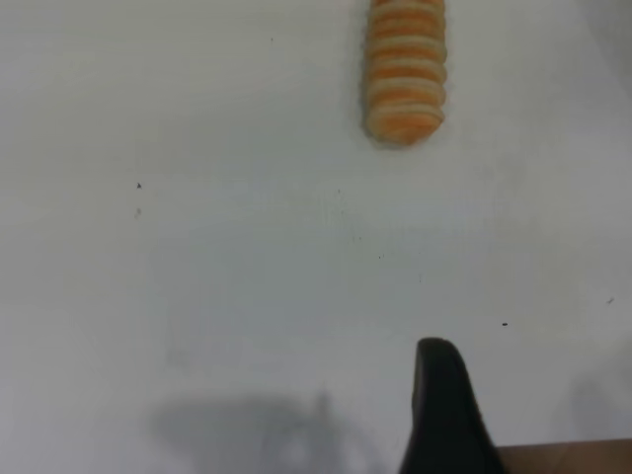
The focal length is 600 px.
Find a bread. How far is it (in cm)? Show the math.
Position in the image: (406, 69)
Endpoints: (362, 73), (446, 73)
Apparent span = 446 − 362 = 84 px
Actual span ≈ 6.6 cm
Distance from the camera = focal length × actual span / apparent span = 600 × 6.6 / 84 = 47.1 cm
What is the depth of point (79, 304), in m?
0.440
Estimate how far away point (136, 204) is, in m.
0.461
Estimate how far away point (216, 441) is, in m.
0.426
